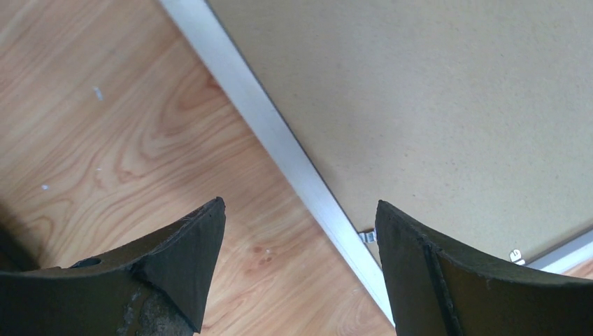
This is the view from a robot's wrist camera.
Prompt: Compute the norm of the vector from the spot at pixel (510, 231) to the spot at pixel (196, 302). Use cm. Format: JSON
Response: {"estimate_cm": 22.3}

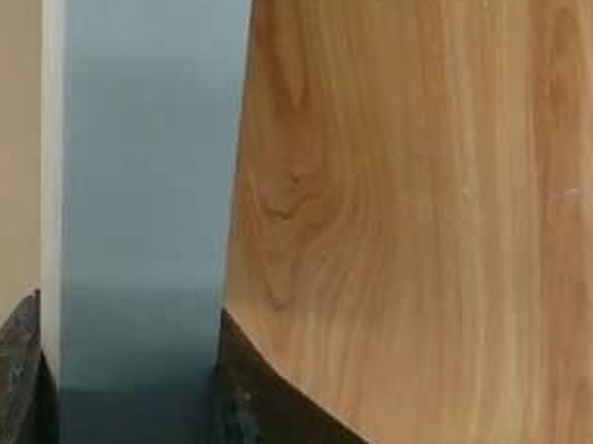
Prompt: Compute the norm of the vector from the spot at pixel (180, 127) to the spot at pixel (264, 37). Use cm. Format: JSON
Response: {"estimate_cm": 24.0}

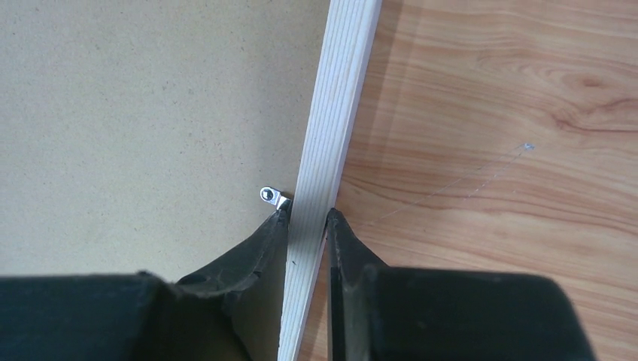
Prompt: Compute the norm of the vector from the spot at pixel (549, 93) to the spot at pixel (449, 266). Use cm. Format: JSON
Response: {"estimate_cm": 8.4}

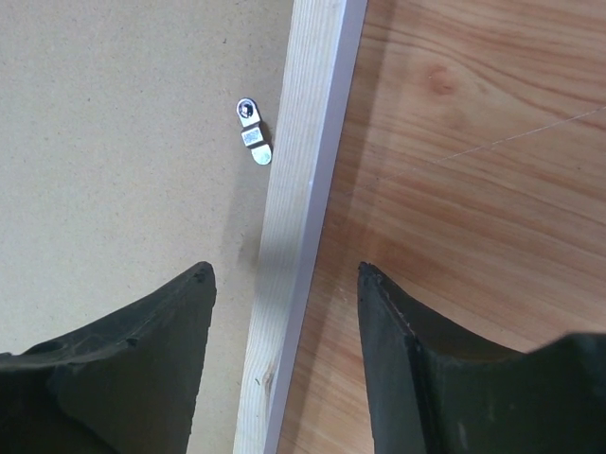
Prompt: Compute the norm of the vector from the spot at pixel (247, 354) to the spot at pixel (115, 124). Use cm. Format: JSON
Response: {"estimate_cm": 11.0}

